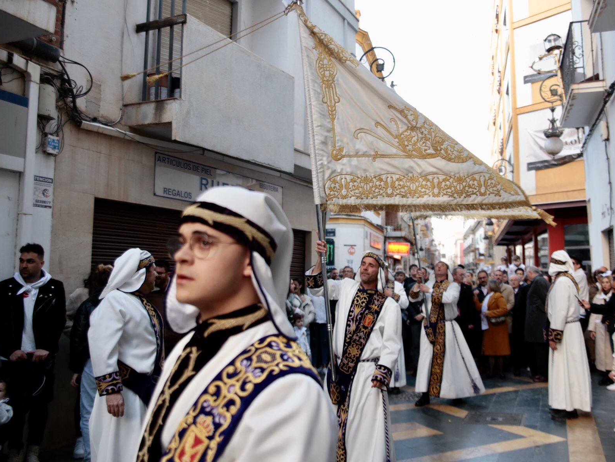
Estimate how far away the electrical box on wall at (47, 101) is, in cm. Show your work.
Opposite edges: (47, 83), (47, 118)
Actual size: about 38.0 cm
Apparent size = 118 - 83 = 35 px
Focal length: about 550 px
Depth = focal length * actual size / apparent size = 550 * 38.0 / 35 = 597.1 cm
